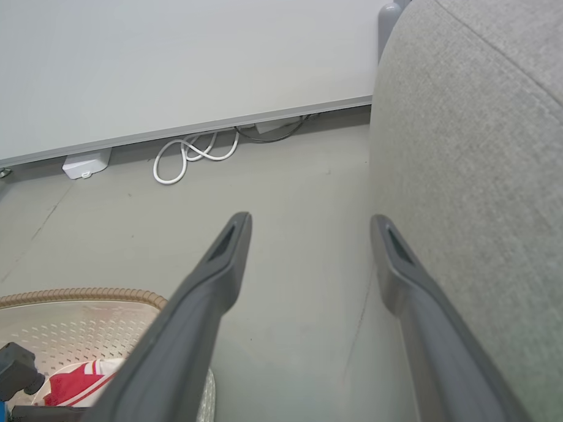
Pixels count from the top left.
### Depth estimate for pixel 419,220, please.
It's about 168 millimetres away.

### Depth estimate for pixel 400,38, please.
It's about 225 millimetres away.

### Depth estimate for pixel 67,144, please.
It's about 701 millimetres away.

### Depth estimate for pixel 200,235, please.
It's about 553 millimetres away.

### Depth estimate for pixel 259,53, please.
It's about 543 millimetres away.

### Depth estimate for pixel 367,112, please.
It's about 692 millimetres away.

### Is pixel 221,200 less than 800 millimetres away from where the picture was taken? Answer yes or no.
Yes

